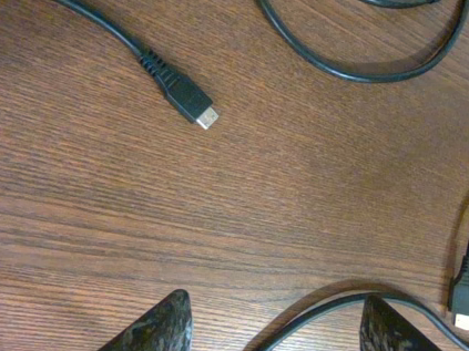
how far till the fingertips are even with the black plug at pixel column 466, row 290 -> about 0.13 m
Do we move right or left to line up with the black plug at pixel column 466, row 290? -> right
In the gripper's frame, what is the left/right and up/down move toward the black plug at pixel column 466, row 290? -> right 0.13 m; down 0.11 m
